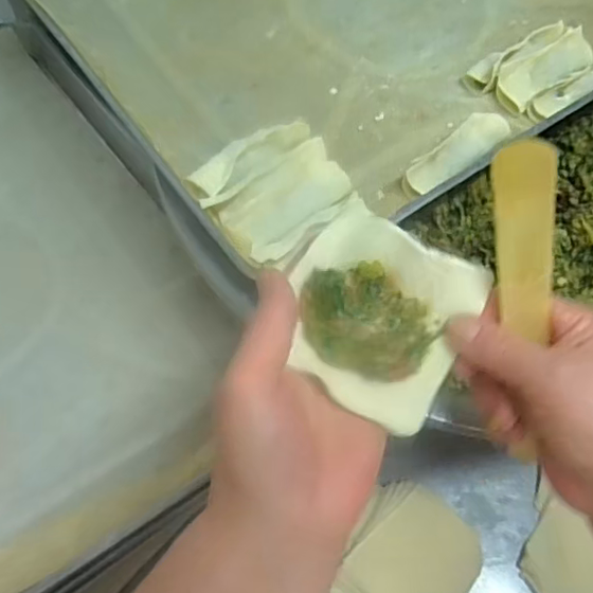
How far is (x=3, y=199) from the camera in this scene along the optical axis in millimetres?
625

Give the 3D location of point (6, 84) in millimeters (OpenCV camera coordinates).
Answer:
(-301, -221, 697)

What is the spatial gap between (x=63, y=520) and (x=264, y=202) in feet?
0.87

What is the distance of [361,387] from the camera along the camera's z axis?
11.92 inches

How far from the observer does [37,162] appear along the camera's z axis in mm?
649

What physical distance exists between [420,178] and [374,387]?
0.698ft

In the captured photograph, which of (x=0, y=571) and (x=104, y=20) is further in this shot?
(x=104, y=20)

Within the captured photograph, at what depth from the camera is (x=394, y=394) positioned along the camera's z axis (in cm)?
30.3

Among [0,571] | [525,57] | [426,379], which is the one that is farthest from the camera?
[525,57]

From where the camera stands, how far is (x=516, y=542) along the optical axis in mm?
502

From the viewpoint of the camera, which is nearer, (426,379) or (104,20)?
(426,379)

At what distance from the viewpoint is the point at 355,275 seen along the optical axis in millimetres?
309

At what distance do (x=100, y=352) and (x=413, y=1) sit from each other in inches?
16.53

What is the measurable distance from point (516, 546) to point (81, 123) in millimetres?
581

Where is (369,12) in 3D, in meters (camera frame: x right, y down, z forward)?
(0.067, -0.254, 0.579)

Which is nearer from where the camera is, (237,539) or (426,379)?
(237,539)

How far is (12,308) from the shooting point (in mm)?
562

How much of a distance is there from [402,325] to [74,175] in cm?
45.2

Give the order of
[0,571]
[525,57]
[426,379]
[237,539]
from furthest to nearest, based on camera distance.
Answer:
[525,57]
[0,571]
[426,379]
[237,539]

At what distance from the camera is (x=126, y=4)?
0.55m

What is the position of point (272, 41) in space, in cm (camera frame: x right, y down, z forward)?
(-1.8, -21.5, 55.1)

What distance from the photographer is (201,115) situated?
1.669ft

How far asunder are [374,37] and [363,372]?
1.222 ft
